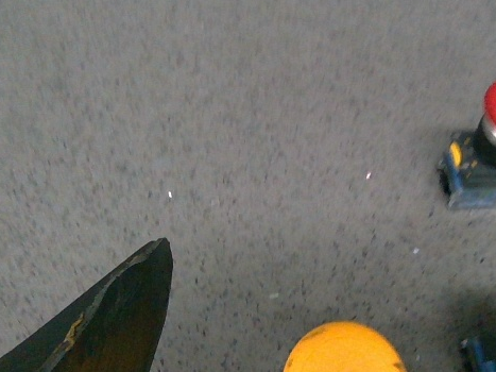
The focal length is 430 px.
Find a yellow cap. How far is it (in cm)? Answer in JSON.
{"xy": [342, 366], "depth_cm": 12.5}
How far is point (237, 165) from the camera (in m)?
0.250
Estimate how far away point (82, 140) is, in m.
0.255
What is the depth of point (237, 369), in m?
0.190
